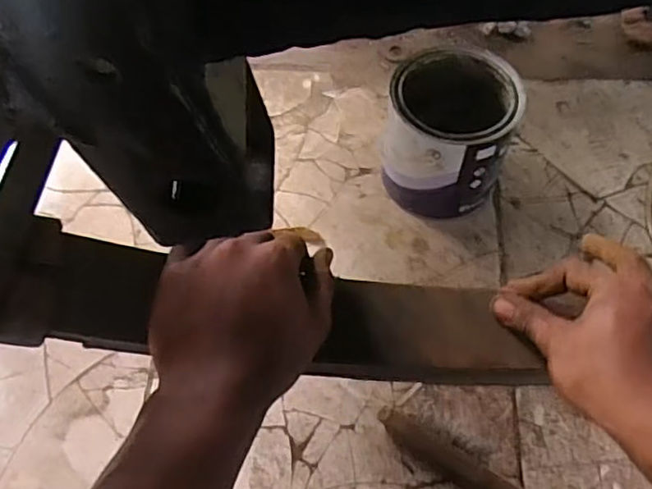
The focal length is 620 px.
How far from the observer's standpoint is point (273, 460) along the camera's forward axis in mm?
641

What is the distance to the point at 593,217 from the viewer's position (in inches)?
30.40

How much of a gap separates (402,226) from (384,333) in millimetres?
370

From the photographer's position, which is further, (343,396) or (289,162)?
(289,162)

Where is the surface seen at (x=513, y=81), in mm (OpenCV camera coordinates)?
(211, -183, 691)

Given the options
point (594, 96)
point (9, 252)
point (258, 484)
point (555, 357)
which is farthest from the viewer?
point (594, 96)

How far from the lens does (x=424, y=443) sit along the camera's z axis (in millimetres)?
630

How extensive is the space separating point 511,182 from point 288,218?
0.972 ft

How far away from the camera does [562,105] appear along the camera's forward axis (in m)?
0.86

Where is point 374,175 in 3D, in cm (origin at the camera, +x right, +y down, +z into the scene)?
(6.5, -9.2, 81.5)

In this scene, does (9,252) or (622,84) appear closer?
(9,252)

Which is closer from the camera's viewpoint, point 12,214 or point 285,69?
point 12,214

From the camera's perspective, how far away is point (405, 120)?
0.67 m

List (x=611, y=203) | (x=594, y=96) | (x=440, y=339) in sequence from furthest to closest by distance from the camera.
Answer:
(x=594, y=96), (x=611, y=203), (x=440, y=339)

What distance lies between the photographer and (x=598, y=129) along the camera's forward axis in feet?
2.75

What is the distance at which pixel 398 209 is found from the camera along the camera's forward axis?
0.78m

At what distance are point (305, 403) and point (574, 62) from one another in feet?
2.06

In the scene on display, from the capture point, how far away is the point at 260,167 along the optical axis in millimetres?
272

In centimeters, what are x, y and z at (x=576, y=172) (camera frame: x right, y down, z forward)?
(32.7, -9.4, 80.5)

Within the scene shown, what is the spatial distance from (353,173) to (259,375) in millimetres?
526

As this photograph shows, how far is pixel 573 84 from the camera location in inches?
34.80

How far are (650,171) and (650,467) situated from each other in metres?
0.58

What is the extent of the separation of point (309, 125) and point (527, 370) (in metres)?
0.53
